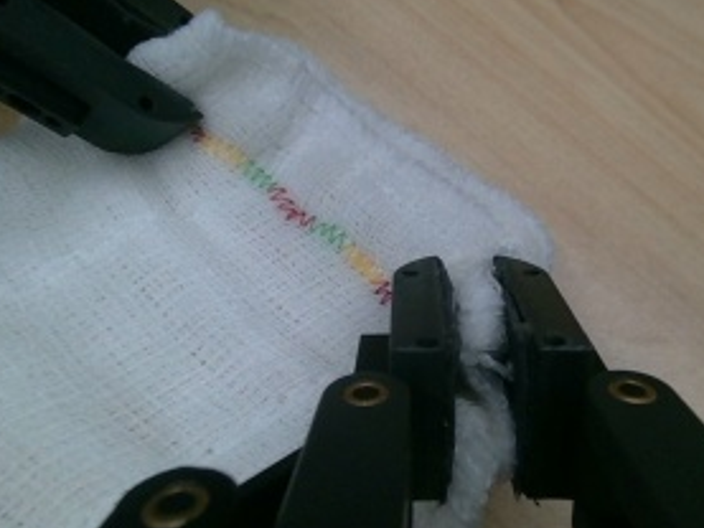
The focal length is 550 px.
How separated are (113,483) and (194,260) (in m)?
0.038

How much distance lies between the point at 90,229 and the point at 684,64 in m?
0.149

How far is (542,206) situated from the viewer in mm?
127

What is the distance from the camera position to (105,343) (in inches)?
3.88

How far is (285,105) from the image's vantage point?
0.120m

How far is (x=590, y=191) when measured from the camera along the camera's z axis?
127mm

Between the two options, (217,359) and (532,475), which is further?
(217,359)

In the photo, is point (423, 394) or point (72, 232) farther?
point (72, 232)

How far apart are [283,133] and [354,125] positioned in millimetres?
15

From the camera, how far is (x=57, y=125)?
12.2 cm

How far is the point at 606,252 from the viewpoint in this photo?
12.1 cm

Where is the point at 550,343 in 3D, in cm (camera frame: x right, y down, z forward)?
(2.7, 1.1, 7.2)

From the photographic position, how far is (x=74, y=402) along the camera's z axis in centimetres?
9.5

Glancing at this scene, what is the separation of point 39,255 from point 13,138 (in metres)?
0.032

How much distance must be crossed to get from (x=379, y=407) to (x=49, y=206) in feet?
0.263

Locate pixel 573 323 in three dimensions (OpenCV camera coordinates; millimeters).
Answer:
(31, 8, 74)

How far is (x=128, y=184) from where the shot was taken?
113 mm

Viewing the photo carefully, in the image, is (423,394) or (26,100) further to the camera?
(26,100)

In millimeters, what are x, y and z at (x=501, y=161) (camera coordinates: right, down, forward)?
(37, -25, 132)

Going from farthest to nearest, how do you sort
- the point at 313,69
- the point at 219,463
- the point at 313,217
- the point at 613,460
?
1. the point at 313,69
2. the point at 313,217
3. the point at 219,463
4. the point at 613,460

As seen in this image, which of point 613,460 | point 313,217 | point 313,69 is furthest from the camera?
point 313,69

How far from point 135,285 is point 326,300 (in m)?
0.033

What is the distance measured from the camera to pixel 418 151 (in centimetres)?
11.8
